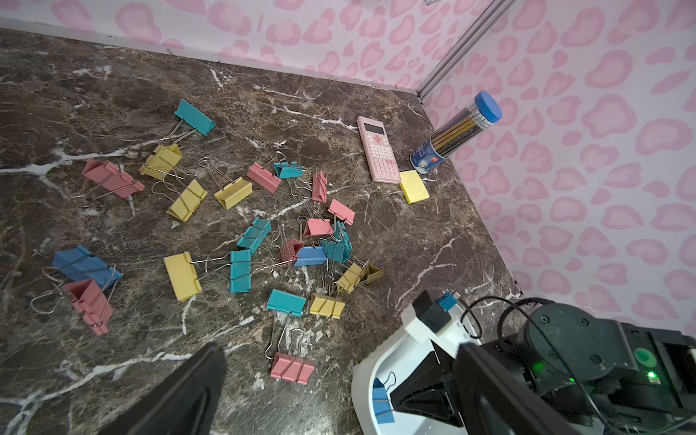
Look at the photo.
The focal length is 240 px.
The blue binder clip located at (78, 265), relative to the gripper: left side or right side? Left.
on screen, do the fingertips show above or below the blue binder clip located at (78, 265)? Below.
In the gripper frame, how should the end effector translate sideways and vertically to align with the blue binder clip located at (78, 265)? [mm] Left: 263 millimeters and down: 63 millimeters.
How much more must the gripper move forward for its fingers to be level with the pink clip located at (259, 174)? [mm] 316 millimeters.
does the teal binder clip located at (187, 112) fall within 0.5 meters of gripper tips Yes.
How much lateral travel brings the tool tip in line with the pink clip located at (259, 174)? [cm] Left: 12.8 centimeters.
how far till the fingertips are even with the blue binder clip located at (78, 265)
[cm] 13.6 centimeters.
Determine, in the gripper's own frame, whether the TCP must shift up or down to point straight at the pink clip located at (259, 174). Down.
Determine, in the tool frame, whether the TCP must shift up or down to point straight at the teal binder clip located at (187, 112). Up.
